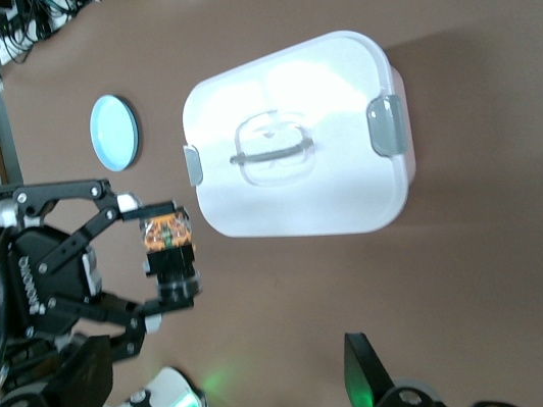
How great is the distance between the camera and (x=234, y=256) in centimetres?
82.8

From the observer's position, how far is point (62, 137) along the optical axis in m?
1.146

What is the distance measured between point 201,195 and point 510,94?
1.443 feet

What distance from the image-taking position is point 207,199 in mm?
610

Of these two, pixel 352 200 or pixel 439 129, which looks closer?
pixel 352 200

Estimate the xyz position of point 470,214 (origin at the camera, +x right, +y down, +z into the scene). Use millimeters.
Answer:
(272, 15, 552)

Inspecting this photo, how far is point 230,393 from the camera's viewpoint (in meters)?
0.928

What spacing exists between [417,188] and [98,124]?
2.667 feet

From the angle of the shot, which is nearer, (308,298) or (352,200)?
(352,200)

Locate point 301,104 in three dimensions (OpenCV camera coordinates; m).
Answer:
(0.037, -0.123, 0.489)

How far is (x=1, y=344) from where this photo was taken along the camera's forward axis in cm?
26.7

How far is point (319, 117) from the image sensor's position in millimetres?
478

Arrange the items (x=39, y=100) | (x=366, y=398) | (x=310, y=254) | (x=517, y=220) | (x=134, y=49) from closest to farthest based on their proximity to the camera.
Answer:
(x=366, y=398) < (x=517, y=220) < (x=310, y=254) < (x=134, y=49) < (x=39, y=100)

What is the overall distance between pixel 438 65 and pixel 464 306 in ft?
1.122

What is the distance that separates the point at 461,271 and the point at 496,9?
1.134 feet

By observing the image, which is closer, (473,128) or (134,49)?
(473,128)

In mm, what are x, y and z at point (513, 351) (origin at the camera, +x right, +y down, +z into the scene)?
(333, 203, 556)

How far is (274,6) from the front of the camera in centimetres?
65.7

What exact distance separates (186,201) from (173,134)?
15.2 cm

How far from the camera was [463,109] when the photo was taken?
0.530m

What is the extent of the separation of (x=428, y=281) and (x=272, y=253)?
287 mm

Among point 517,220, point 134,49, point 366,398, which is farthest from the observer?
point 134,49

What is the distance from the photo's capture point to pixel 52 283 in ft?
0.953
